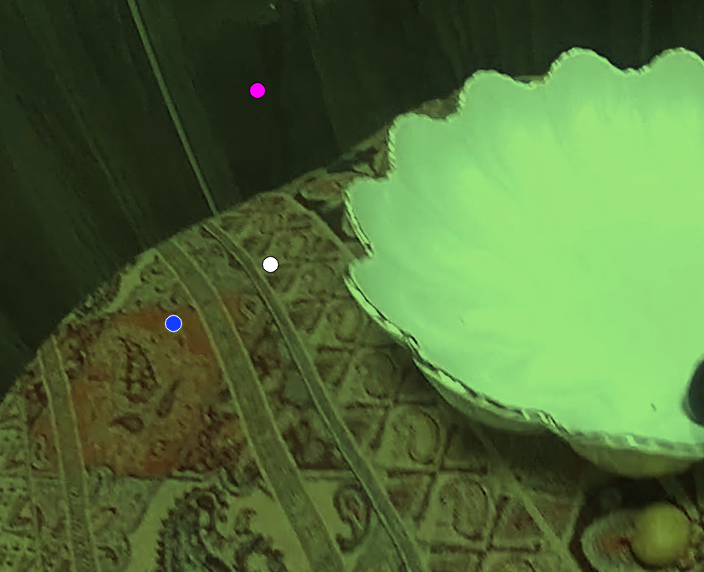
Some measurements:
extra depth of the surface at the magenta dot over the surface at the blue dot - 100 millimeters
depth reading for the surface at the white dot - 388 millimeters
